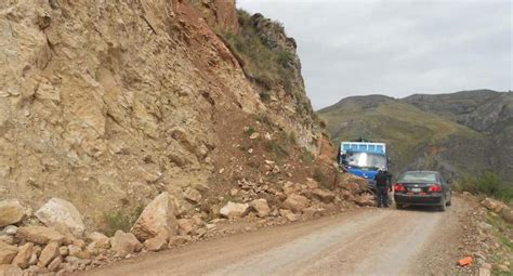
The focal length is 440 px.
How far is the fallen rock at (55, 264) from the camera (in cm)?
682.8
